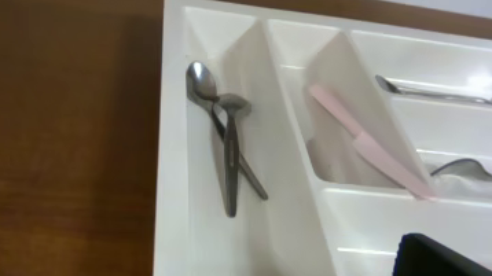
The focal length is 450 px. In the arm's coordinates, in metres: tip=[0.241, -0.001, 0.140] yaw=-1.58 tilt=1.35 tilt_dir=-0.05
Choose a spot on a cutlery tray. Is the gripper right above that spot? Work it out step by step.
Cutlery tray: at (272, 275)
Where the gripper would land: below the image
Error right in the image ≈ 0.079 m
Error up in the image ≈ 0.092 m
Image right, in the arm's axes = (cos(yaw), sin(yaw)) = (cos(-1.58), sin(-1.58)) = (-0.009, -1.000)
Image up, in the arm's axes = (-sin(yaw), cos(yaw)) = (1.000, -0.009)
Move = error right × image right + error up × image up = 0.079 × (-0.009, -1.000) + 0.092 × (1.000, -0.009) = (0.091, -0.080) m
Target = tip + move = (0.241, -0.001) + (0.091, -0.080) = (0.332, -0.081) m
Distance to move = √(0.091² + (-0.080)²) = 0.121 m
Lined up (within 0.02 m)? 0.121 ≥ 0.02, so no
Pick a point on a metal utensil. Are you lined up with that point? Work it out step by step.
Metal utensil: at (465, 168)
Where the gripper would land: below the image
Error right in the image ≈ 0.243 m
Error up in the image ≈ 0.185 m
Image right, in the arm's axes = (cos(yaw), sin(yaw)) = (cos(-1.58), sin(-1.58)) = (-0.009, -1.000)
Image up, in the arm's axes = (-sin(yaw), cos(yaw)) = (1.000, -0.009)
Move = error right × image right + error up × image up = 0.243 × (-0.009, -1.000) + 0.185 × (1.000, -0.009) = (0.183, -0.245) m
Target = tip + move = (0.241, -0.001) + (0.183, -0.245) = (0.424, -0.246) m
Distance to move = √(0.183² + (-0.245)²) = 0.306 m
Lined up (within 0.02 m)? 0.306 ≥ 0.02, so no
